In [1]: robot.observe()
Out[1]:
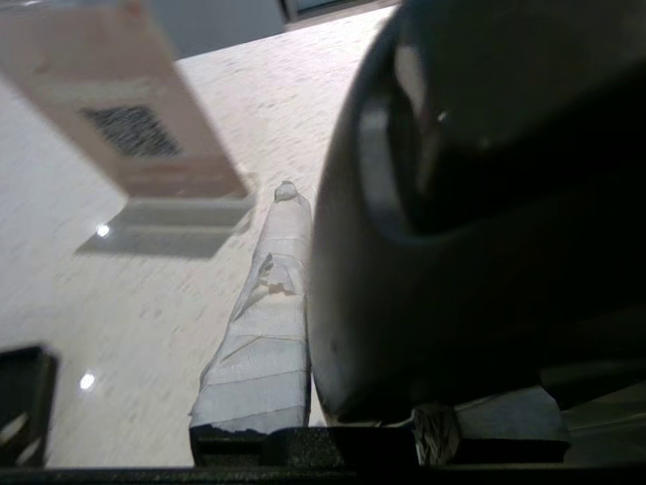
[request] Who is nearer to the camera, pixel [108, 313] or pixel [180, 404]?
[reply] Closer: pixel [180, 404]
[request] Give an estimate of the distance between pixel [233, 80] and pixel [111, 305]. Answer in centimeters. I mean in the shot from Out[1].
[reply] I'd say 20.7 centimetres.
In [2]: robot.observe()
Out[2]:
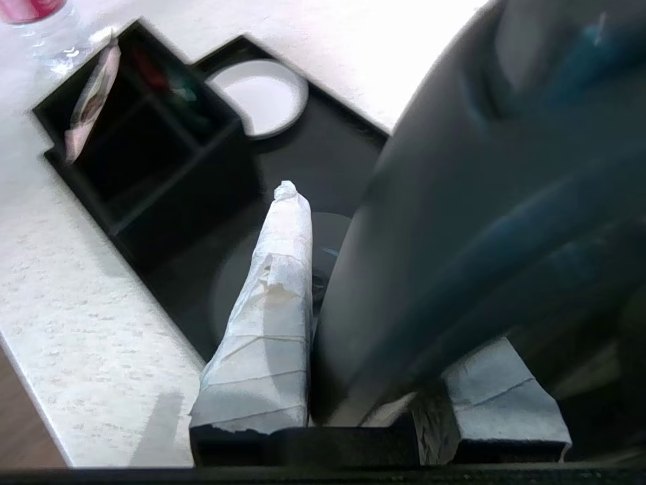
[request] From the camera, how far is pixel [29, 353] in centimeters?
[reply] Pixel [29, 353] sits about 31.3 centimetres away.
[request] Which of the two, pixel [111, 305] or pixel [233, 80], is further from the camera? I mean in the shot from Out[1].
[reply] Pixel [233, 80] is further away.
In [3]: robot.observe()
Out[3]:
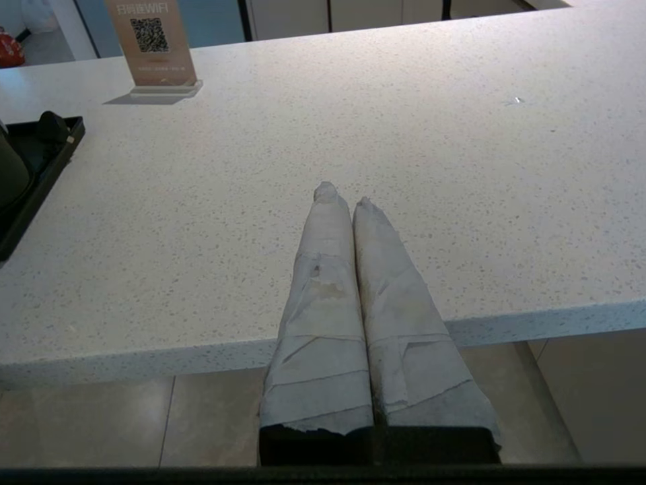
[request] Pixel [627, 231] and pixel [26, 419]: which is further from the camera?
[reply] pixel [26, 419]
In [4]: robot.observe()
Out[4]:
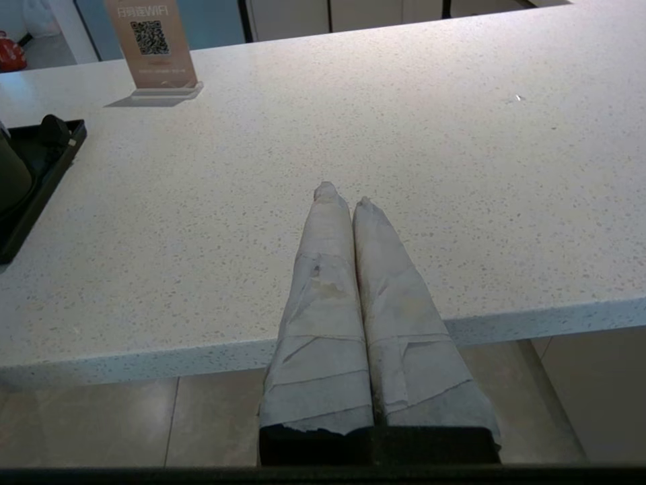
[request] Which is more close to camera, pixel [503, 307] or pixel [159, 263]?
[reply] Pixel [503, 307] sits closer.
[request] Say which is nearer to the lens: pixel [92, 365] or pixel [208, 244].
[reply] Pixel [92, 365] is closer to the camera.
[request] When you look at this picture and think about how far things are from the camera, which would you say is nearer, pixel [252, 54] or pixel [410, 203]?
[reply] Pixel [410, 203], I think.
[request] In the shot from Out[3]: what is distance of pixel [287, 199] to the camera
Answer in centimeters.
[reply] Around 40.9 centimetres.
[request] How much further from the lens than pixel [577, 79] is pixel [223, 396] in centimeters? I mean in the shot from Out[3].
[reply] Close to 72.0 centimetres.
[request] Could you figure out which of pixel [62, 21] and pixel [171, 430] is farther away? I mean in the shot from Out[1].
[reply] That would be pixel [171, 430].
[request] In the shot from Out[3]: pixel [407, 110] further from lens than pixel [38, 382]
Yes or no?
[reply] yes
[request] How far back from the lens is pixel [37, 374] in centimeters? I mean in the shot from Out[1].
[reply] The camera is 26.0 centimetres from pixel [37, 374].
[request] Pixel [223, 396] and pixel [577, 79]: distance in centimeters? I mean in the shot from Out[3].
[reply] Best guess: 114.8 centimetres.
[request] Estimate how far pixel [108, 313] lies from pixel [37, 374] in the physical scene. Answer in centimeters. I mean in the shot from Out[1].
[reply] I'd say 5.4 centimetres.
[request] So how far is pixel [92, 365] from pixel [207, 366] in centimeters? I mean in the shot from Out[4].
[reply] Estimated: 8.3 centimetres.
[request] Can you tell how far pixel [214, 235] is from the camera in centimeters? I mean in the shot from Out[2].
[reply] Roughly 34.9 centimetres.
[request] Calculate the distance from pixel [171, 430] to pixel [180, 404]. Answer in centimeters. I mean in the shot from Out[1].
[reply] approx 1.5 centimetres
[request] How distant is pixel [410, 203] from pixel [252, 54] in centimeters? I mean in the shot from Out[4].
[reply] About 43.4 centimetres apart.
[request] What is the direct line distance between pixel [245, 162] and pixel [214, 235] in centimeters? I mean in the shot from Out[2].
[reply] ~6.8 centimetres
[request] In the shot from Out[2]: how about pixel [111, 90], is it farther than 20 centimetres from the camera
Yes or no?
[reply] yes
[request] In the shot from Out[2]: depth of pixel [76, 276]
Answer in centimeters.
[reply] The camera is 34.4 centimetres from pixel [76, 276].
